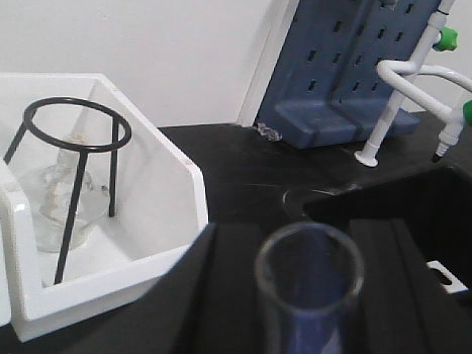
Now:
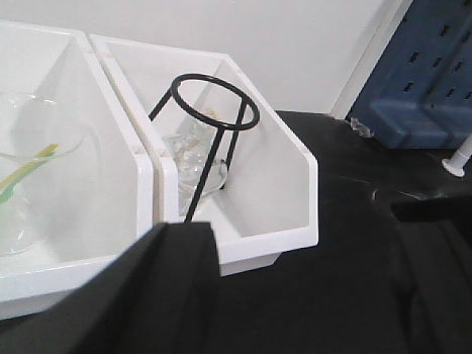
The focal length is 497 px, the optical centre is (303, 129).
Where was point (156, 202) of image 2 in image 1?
[8, 246]
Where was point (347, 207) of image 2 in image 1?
[255, 214]
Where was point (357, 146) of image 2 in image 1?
[266, 151]
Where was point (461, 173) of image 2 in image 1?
[374, 163]
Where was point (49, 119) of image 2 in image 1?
out of view
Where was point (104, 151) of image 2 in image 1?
out of view
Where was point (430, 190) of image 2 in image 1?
[343, 184]
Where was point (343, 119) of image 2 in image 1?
[250, 126]
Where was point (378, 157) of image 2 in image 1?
[289, 159]
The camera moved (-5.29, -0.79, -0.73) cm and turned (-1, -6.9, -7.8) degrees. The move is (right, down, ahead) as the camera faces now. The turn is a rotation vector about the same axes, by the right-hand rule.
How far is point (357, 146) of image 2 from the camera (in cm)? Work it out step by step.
Match in image 1: (266, 151)
Lens distortion: small
Corrected for the turn = (266, 151) rotated by (1, 6.9, 7.8) degrees = (324, 141)
Shift in x = 324 - 357 = -33 px
Pixels from centre = 324 - 303 = 21 px
Depth = (focal length · move right - pixels from centre · move ahead) / shift = (497 · (-5.29) - 21 · (-0.73)) / (-33) = (-2629.13 - (-15.33)) / (-33) = -2613.8 / (-33) = 79.2 cm
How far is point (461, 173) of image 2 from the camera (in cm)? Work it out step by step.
Match in image 1: (374, 163)
Lens distortion: small
Corrected for the turn = (374, 163) rotated by (1, 6.9, 7.8) degrees = (431, 169)
Shift in x = 431 - 461 = -30 px
Pixels from centre = 431 - 303 = 128 px
Depth = (focal length · move right - pixels from centre · move ahead) / shift = (497 · (-5.29) - 128 · (-0.73)) / (-30) = (-2629.13 - (-93.44)) / (-30) = -2535.69 / (-30) = 84.5 cm
